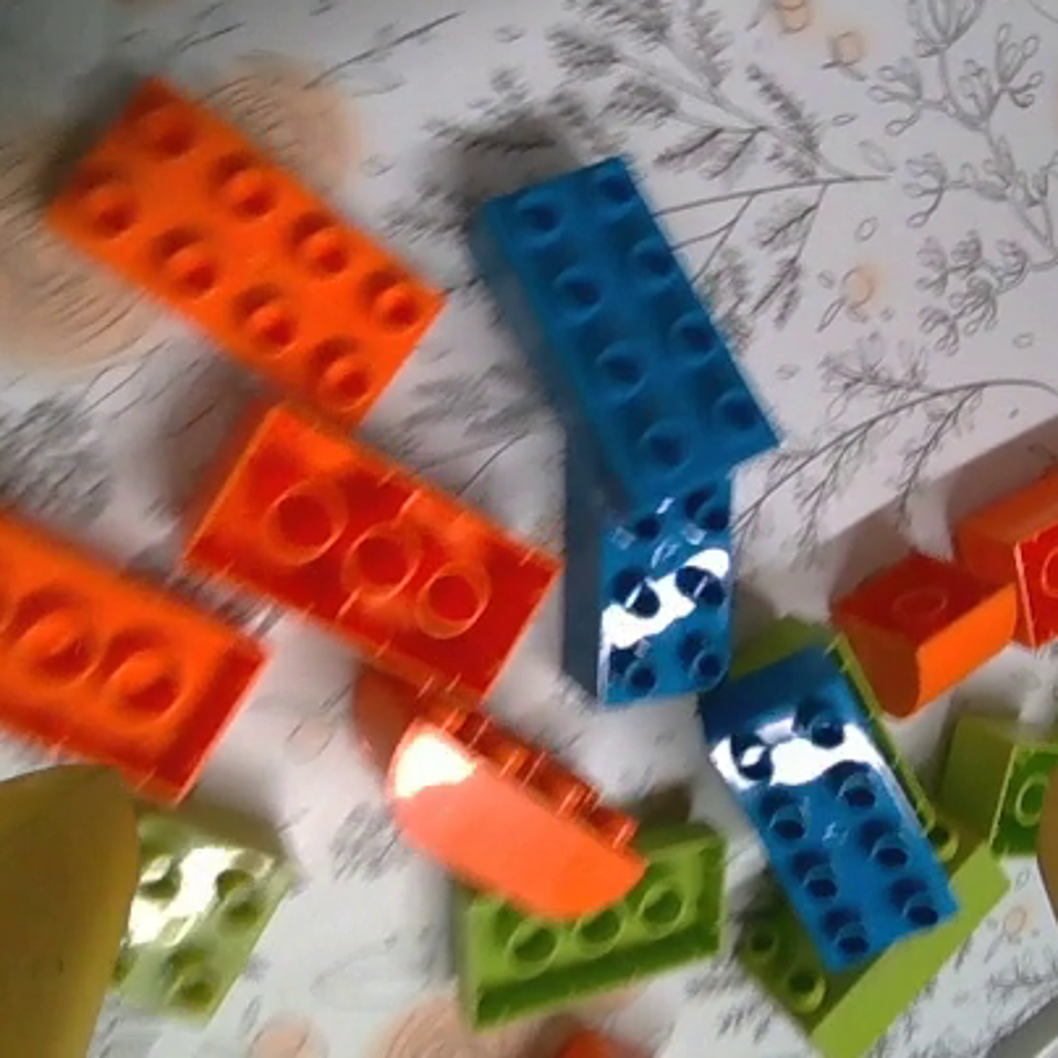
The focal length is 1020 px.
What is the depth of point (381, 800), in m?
0.213
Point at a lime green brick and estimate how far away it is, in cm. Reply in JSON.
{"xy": [522, 965], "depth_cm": 22.1}
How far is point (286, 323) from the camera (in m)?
0.179
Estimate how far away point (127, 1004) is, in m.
0.178
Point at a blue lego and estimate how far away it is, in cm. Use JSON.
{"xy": [849, 849], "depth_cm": 21.5}
